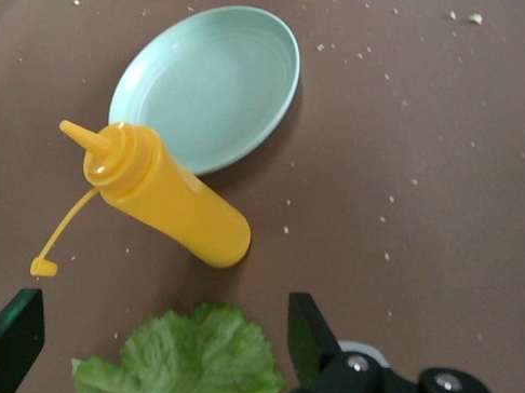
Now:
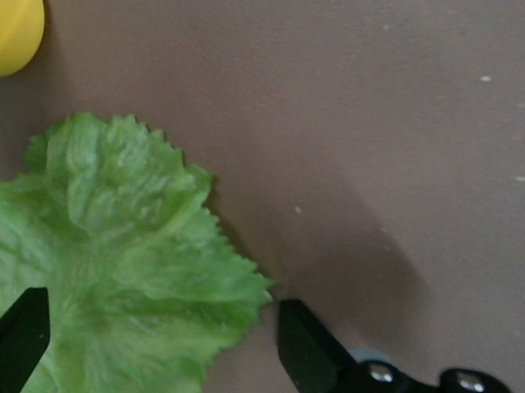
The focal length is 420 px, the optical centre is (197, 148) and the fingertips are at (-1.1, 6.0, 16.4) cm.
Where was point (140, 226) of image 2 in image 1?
[234, 385]
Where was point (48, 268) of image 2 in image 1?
[172, 374]
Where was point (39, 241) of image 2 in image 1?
[176, 357]
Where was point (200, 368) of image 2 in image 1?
out of view
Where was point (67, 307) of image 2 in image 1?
out of view
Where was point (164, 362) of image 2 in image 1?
out of view
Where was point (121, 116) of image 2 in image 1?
[255, 323]
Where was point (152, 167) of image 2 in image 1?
[256, 360]
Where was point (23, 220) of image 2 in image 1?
[174, 340]
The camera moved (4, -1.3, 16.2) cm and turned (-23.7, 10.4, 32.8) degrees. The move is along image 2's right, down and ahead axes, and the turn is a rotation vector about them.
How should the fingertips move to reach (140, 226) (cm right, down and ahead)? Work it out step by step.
In image 1: (234, 385)
Lens distortion: small
Without the rotation = (234, 385) rotated by (23.7, -10.4, -32.8) degrees = (222, 167)
Shift in x = 222 - 140 = 82 px
Pixels from centre = 222 - 197 = 25 px
Depth = (focal length · move right - pixels from centre · move ahead) / shift = (420 · 4 - 25 · 16.2) / 82 = (1680 - 405) / 82 = 1275 / 82 = 15.5 cm
Right of the camera = (x - centre x) · depth / focal length = (140 - 197) · 15.5 / 420 = -2.1 cm
Down from the camera = (y - centre y) · depth / focal length = (226 - 148) · 15.5 / 420 = 2.9 cm
From the fingertips = (right, down, depth) - fingertips = (-2.1, 2.9, 15.5) - (-1.1, 6.0, 16.4) = (-1.0, -3.1, -0.9) cm
Between the fingers? no
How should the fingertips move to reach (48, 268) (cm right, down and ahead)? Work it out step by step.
In image 1: (172, 374)
Lens distortion: small
Without the rotation = (172, 374) rotated by (23.7, -10.4, -32.8) degrees = (172, 191)
Shift in x = 172 - 48 = 124 px
Pixels from centre = 172 - 197 = -25 px
Depth = (focal length · move right - pixels from centre · move ahead) / shift = (420 · 4 - (-25) · 16.2) / 124 = (1680 - (-405)) / 124 = 2085 / 124 = 16.8 cm
Right of the camera = (x - centre x) · depth / focal length = (48 - 197) · 16.8 / 420 = -6.0 cm
Down from the camera = (y - centre y) · depth / focal length = (268 - 148) · 16.8 / 420 = 4.8 cm
From the fingertips = (right, down, depth) - fingertips = (-6.0, 4.8, 16.8) - (-1.1, 6.0, 16.4) = (-4.9, -1.2, 0.4) cm
Between the fingers? maybe
